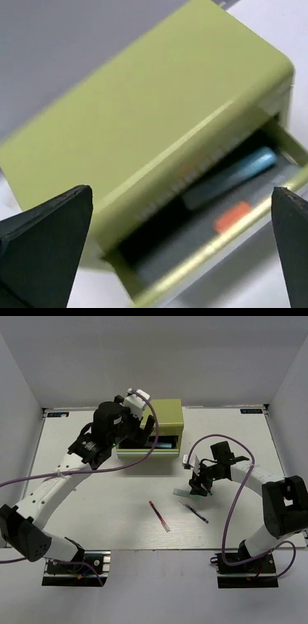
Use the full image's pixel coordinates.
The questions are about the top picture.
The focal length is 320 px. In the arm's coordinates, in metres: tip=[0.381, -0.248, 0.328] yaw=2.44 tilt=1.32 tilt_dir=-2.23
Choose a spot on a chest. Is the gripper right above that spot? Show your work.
Chest: at (148, 113)
Where the gripper would land: (213, 252)
Error right in the image ≈ -0.053 m
Error up in the image ≈ 0.117 m
Image right, in the arm's axes = (cos(yaw), sin(yaw)) = (cos(2.44), sin(2.44)) = (-0.764, 0.645)
Image up, in the arm's axes = (-sin(yaw), cos(yaw)) = (-0.645, -0.764)
Move = error right × image right + error up × image up = -0.053 × (-0.764, 0.645) + 0.117 × (-0.645, -0.764) = (-0.035, -0.124) m
Target = tip + move = (0.381, -0.248) + (-0.035, -0.124) = (0.346, -0.372) m
Length of the move = √((-0.035)² + (-0.124)²) = 0.129 m
Lined up (within 0.02 m)? 0.129 ≥ 0.02, so no
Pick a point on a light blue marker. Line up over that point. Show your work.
Light blue marker: at (235, 175)
Where the gripper would land: (213, 252)
Error right in the image ≈ 0.023 m
Error up in the image ≈ 0.092 m
Image right, in the arm's axes = (cos(yaw), sin(yaw)) = (cos(2.44), sin(2.44)) = (-0.764, 0.645)
Image up, in the arm's axes = (-sin(yaw), cos(yaw)) = (-0.645, -0.764)
Move = error right × image right + error up × image up = 0.023 × (-0.764, 0.645) + 0.092 × (-0.645, -0.764) = (-0.077, -0.055) m
Target = tip + move = (0.381, -0.248) + (-0.077, -0.055) = (0.304, -0.303) m
Length of the move = √((-0.077)² + (-0.055)²) = 0.095 m
Lined up before the move (within 0.02 m)? 0.095 ≥ 0.02, so no
